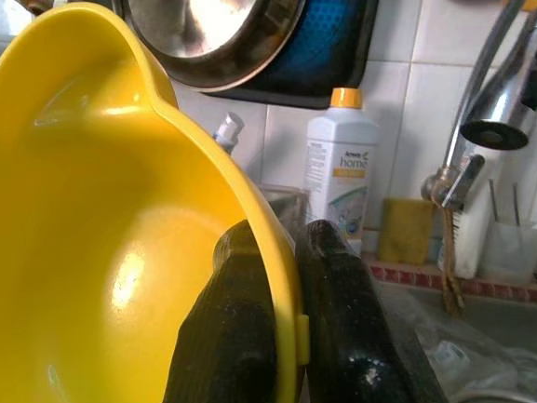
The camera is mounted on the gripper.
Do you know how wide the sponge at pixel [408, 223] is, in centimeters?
approximately 6 cm
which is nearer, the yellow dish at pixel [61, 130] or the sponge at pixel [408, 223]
the yellow dish
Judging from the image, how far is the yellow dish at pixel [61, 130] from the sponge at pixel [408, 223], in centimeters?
approximately 47 cm
